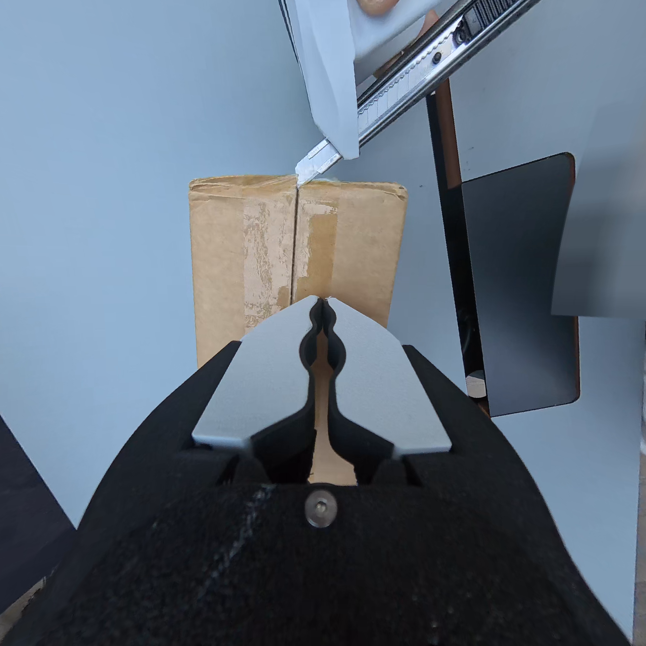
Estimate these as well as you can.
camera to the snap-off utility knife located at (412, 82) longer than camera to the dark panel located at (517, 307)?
no
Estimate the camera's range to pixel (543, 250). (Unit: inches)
10
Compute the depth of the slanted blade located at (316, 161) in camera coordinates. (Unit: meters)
0.13
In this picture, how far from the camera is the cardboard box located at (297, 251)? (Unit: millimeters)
139
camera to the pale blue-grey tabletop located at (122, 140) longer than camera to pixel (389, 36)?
yes
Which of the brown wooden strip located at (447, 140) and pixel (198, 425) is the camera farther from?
brown wooden strip located at (447, 140)
